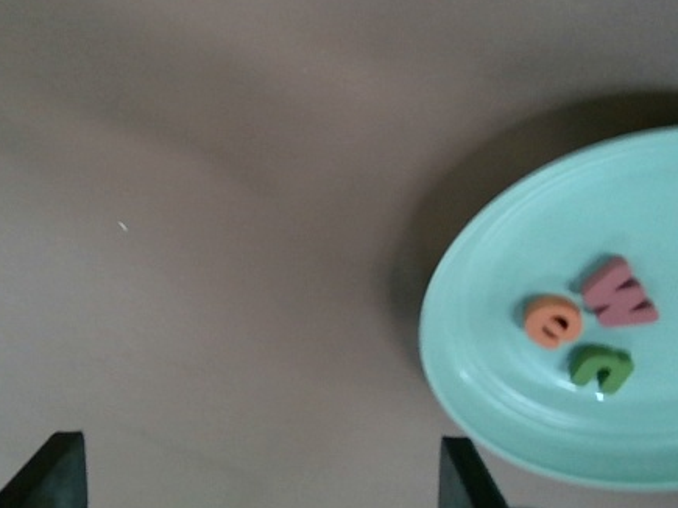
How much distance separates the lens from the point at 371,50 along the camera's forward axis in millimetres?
233

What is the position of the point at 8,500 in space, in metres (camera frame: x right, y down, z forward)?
(-0.064, 0.048, 0.115)

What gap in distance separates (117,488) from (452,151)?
0.35 meters

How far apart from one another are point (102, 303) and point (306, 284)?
0.12 m

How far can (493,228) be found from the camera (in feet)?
0.84

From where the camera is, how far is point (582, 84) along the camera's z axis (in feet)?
0.76

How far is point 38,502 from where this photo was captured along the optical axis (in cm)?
12.1

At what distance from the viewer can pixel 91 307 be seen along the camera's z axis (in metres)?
0.33

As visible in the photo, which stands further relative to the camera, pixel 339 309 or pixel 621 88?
pixel 339 309

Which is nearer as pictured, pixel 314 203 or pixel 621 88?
pixel 621 88

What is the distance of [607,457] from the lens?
323 mm

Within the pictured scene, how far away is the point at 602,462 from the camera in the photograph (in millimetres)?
322

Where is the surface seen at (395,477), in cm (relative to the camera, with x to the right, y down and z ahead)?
(3.4, 13.8, 38.1)

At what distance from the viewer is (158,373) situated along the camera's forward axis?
356mm

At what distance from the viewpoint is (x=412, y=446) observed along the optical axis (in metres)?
0.36

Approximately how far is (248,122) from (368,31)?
0.06m

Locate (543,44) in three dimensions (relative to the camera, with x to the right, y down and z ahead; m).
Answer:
(0.075, -0.078, 0.224)

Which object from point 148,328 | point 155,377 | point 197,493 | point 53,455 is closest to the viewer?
point 53,455

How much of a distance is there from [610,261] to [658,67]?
8.3 centimetres

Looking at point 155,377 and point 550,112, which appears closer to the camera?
point 550,112

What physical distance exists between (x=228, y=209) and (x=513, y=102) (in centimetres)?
13.5

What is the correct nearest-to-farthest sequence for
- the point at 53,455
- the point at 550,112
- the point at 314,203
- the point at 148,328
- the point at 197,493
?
the point at 53,455 → the point at 550,112 → the point at 314,203 → the point at 148,328 → the point at 197,493

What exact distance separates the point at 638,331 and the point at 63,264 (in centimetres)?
29.0
